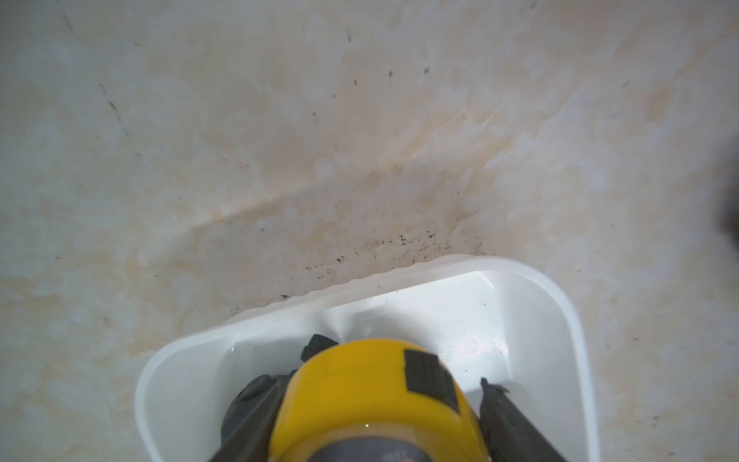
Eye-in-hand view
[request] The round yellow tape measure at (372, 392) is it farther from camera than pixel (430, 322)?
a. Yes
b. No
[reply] b. No
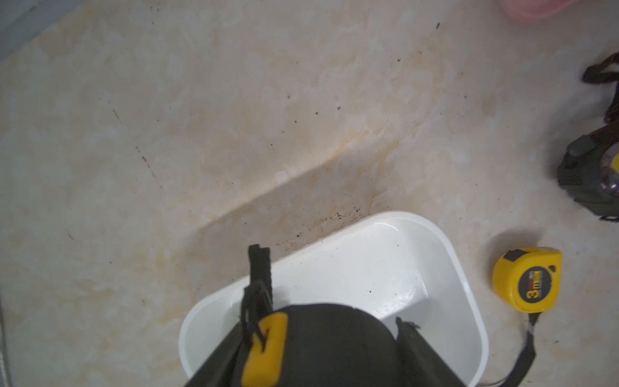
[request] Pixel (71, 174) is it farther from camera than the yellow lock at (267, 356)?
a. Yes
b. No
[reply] a. Yes
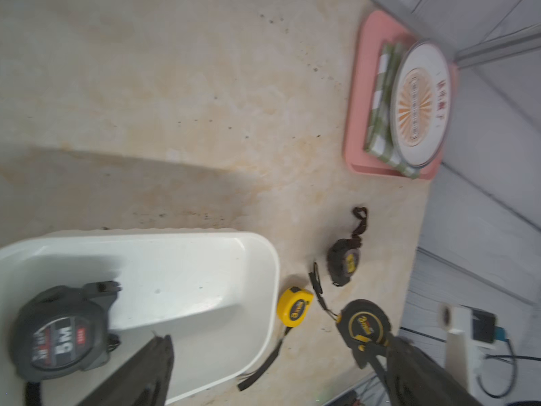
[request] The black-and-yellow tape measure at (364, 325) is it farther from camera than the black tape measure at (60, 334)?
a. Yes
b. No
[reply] a. Yes
